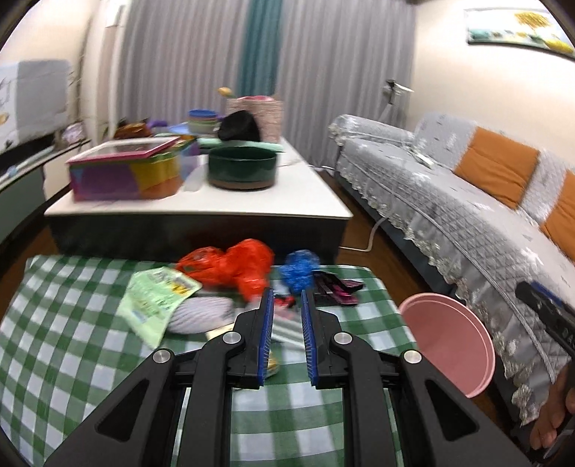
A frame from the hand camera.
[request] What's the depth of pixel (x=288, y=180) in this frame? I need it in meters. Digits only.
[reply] 0.480
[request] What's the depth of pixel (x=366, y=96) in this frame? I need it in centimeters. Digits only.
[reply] 191.0
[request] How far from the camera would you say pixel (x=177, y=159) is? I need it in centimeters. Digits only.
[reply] 34.9
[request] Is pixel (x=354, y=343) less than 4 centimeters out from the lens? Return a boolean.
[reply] false
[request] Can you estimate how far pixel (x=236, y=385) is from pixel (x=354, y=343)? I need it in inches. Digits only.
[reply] 1.7
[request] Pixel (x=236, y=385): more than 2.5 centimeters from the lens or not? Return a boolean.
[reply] true
